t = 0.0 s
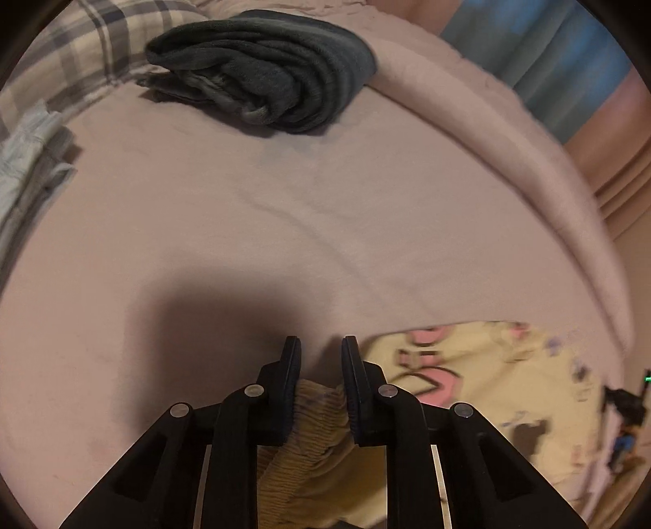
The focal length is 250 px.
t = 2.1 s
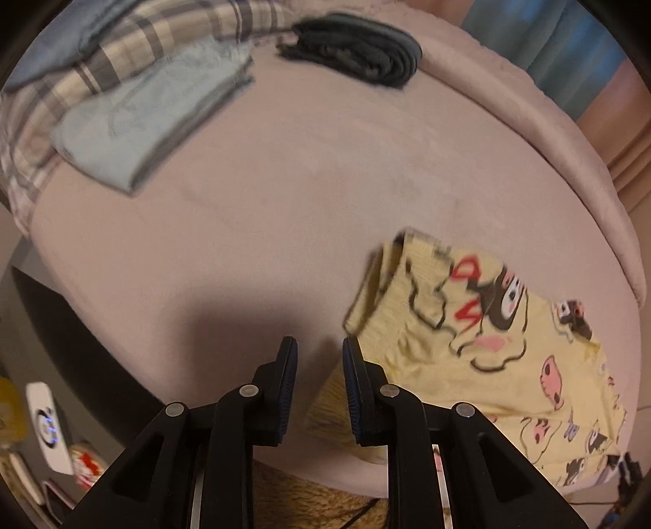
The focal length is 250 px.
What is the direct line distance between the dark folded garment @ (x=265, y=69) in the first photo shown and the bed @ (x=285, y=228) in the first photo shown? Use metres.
0.138 metres
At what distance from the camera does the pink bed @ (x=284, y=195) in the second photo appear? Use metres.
0.181 metres
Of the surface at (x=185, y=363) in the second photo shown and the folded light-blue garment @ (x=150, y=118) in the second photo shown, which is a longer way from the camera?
the folded light-blue garment @ (x=150, y=118) in the second photo shown
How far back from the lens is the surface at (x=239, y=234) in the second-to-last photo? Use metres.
0.143 metres
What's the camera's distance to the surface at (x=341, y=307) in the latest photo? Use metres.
0.157 metres
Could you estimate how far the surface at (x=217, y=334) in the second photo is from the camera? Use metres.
0.137 metres
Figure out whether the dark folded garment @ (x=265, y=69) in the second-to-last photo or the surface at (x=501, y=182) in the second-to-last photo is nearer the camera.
the dark folded garment @ (x=265, y=69) in the second-to-last photo
